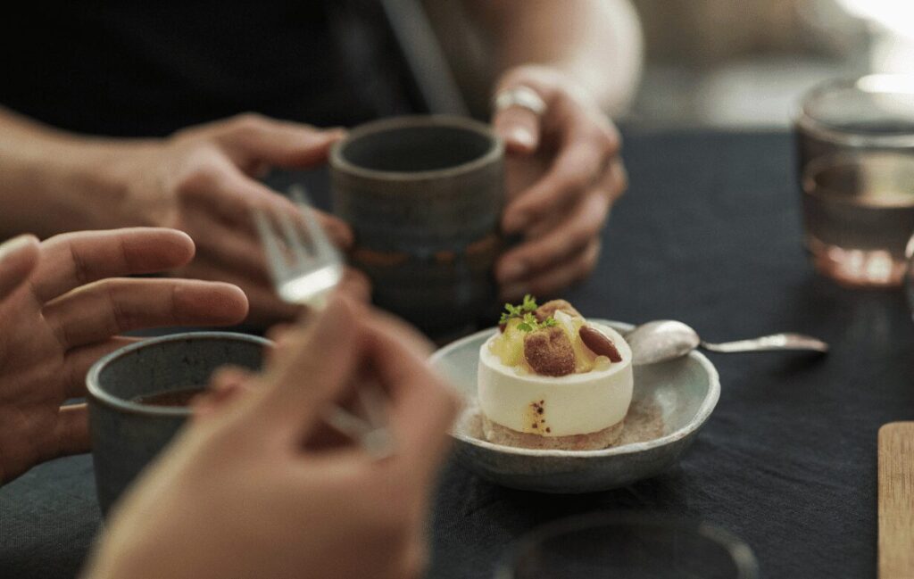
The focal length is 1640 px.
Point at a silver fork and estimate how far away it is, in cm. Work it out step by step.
Location: (311, 287)
Opposite edges: (290, 189), (379, 458)
Span in the image = sqrt((379 - 290)^2 + (458 - 189)^2) = 283 px
Real span ≈ 13.3 cm
Distance from the camera = focal length * real span / span in the image = 1640 * 13.3 / 283 = 77.1 cm
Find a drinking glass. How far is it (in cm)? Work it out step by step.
Location: (629, 550)
Opposite edges: (501, 563), (750, 550)
Span in the image = sqrt((750 - 501)^2 + (563 - 550)^2) = 249 px
Real span ≈ 8.1 cm
Distance from the camera = focal length * real span / span in the image = 1640 * 8.1 / 249 = 53.3 cm
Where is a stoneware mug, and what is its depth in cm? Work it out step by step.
Location: (423, 216)
Opposite edges: (402, 117), (451, 334)
Span in the image = sqrt((451 - 402)^2 + (334 - 117)^2) = 222 px
Real span ≈ 11.4 cm
Distance from the camera = focal length * real span / span in the image = 1640 * 11.4 / 222 = 84.2 cm
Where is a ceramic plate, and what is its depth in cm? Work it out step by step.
Location: (587, 470)
Opposite edges: (453, 432), (709, 416)
Span in the image = sqrt((709 - 453)^2 + (432 - 416)^2) = 256 px
Real span ≈ 10.8 cm
Distance from the camera = focal length * real span / span in the image = 1640 * 10.8 / 256 = 69.2 cm
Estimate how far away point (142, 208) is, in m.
0.977
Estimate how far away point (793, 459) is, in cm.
72.9
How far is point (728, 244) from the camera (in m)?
0.962
